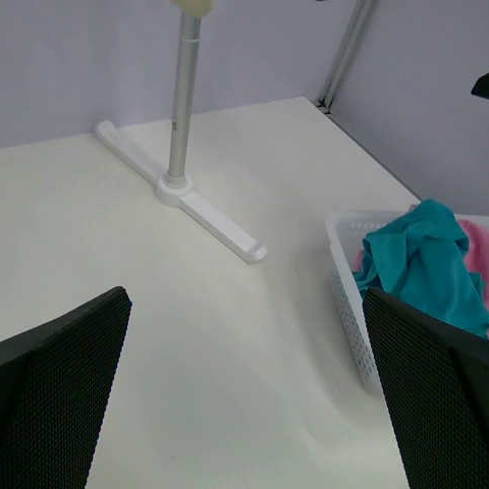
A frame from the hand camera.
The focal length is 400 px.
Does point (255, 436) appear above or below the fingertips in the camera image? below
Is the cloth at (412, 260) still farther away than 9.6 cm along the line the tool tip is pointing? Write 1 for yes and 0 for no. 1
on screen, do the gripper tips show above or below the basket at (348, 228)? below
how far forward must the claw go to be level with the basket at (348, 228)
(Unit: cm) roughly 30.6 cm
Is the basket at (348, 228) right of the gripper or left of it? right
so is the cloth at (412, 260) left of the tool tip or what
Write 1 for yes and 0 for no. 0
